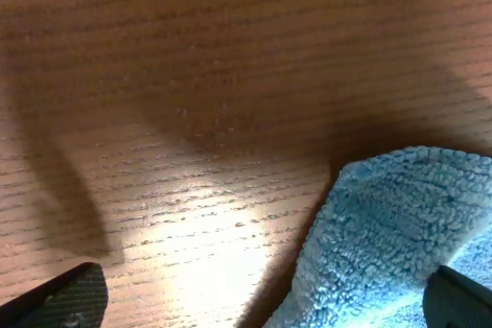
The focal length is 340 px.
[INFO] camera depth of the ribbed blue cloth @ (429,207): 10.0 cm.
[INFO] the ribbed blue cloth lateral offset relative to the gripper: Right 5.1 cm.
